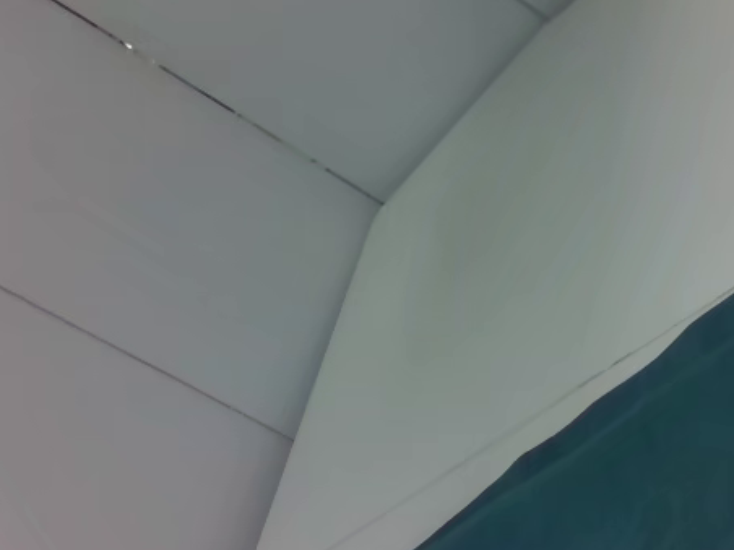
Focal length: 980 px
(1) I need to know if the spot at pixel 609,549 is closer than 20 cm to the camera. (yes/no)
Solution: No.
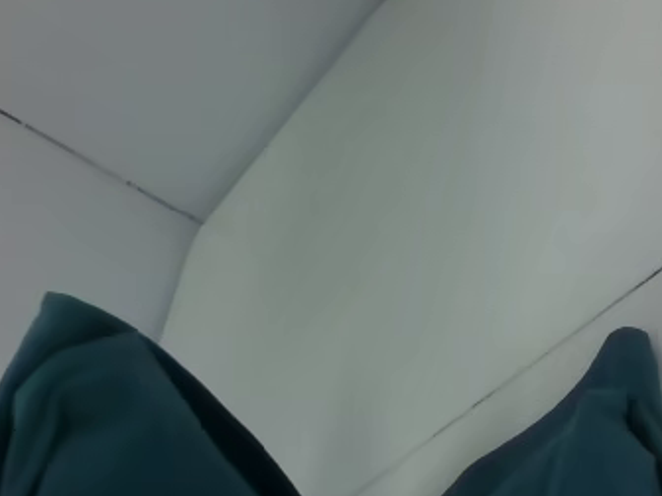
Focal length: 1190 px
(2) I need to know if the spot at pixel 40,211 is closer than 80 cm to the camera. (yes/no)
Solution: No.
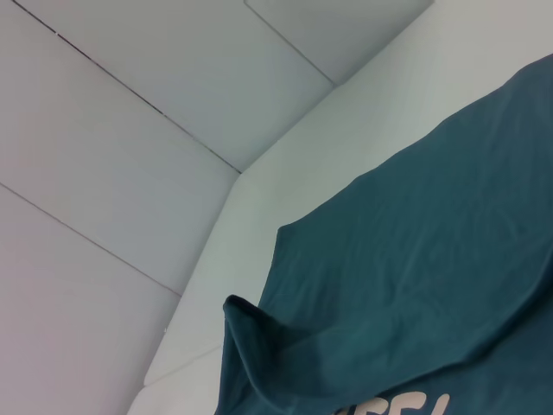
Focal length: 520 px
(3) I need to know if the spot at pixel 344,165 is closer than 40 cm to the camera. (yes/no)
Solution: No.
